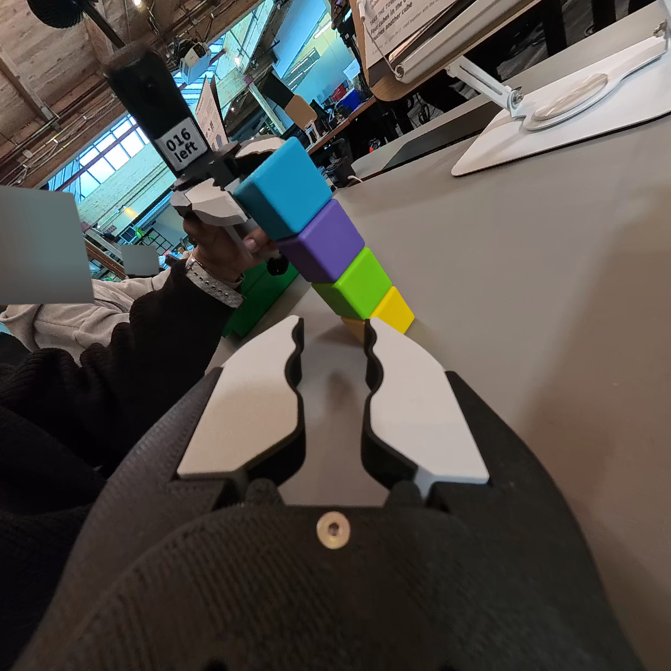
The real-world distance between point (44, 20) and point (300, 416) is approximately 237.0 cm.
The distance from the camera to point (44, 20) is 131.9 cm.
Subtracting the depth of point (99, 432) from that of point (45, 141) gives 401.2 cm.
A straight line from point (31, 19) to point (499, 117) would be 563.2 cm long.
